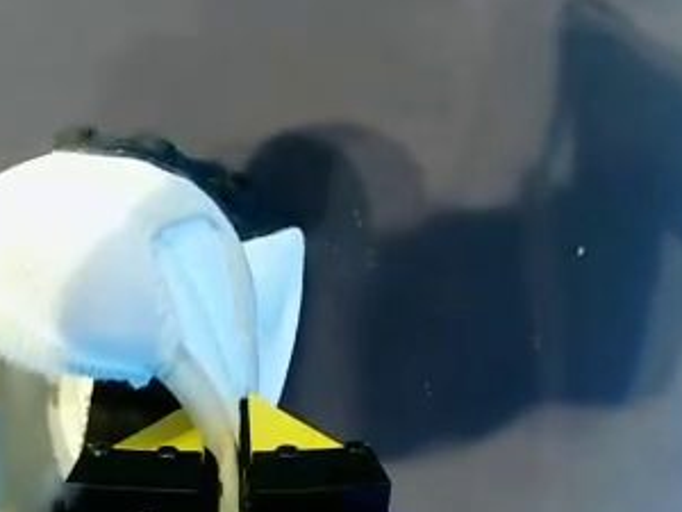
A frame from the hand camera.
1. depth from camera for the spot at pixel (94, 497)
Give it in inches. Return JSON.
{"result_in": 2.5}
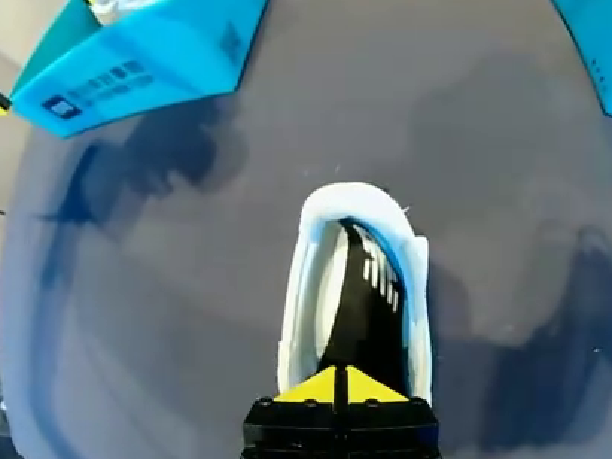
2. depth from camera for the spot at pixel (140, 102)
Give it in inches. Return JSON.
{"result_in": 12.8}
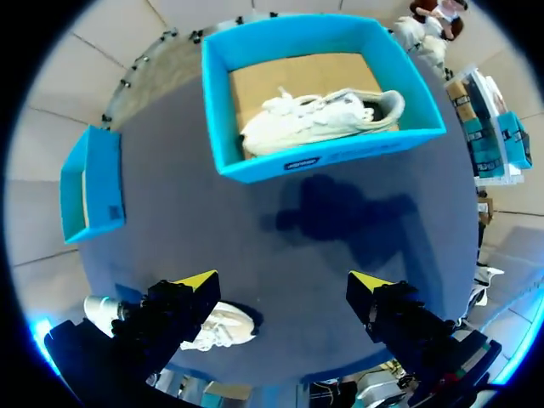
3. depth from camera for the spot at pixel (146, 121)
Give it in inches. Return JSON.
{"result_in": 13.9}
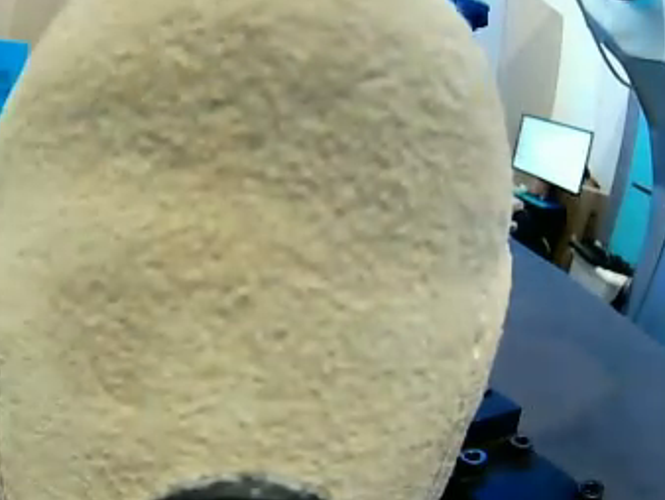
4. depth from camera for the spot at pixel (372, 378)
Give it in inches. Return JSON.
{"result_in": 1.9}
